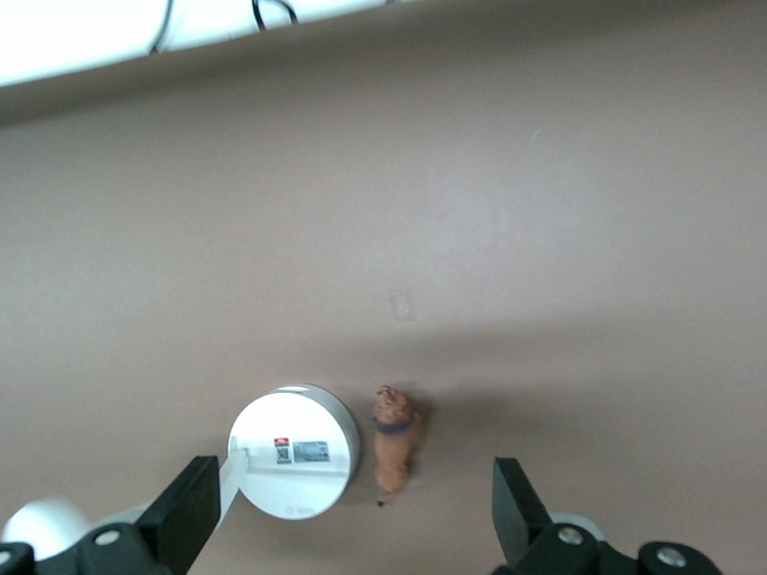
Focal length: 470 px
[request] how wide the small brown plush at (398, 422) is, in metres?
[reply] That'd be about 0.032 metres.
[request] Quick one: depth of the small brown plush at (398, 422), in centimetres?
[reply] Roughly 36.8 centimetres from the viewpoint.
